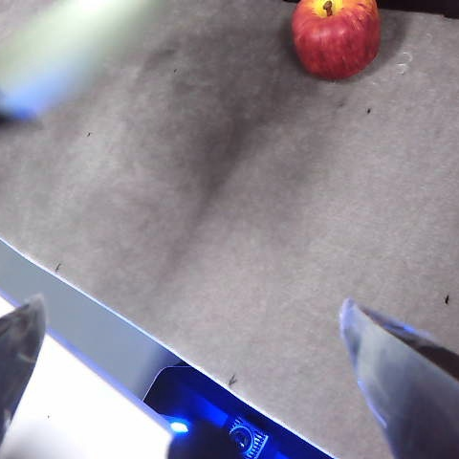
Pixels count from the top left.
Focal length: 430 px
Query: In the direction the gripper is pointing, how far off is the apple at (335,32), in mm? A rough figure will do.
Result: 249
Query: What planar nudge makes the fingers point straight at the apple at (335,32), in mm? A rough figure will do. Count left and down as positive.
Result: (-107, -92)
